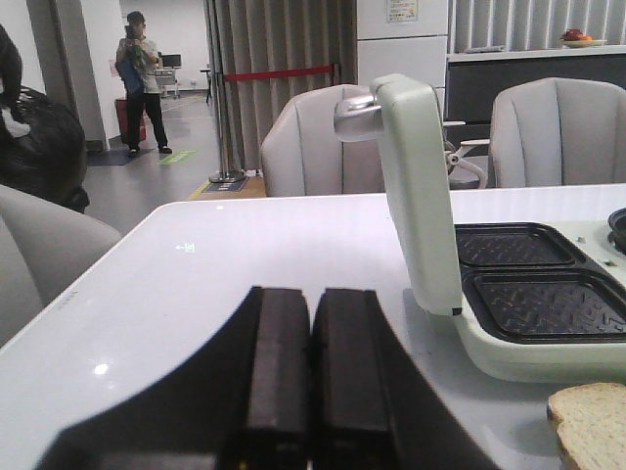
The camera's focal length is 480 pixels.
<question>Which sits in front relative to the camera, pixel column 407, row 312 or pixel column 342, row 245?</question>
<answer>pixel column 407, row 312</answer>
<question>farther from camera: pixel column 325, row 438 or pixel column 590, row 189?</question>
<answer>pixel column 590, row 189</answer>
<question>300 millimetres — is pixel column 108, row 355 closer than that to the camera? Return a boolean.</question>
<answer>false</answer>
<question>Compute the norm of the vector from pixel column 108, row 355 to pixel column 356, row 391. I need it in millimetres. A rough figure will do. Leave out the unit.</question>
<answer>458</answer>
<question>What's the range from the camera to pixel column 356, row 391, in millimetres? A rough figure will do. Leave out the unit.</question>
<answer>79</answer>
